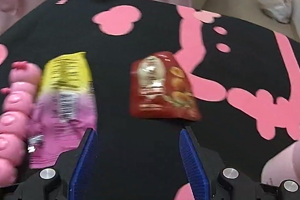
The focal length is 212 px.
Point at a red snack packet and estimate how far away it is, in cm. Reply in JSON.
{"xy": [162, 86], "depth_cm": 20.8}
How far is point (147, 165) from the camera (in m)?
0.17
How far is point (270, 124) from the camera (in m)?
0.20
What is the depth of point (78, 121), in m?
0.19
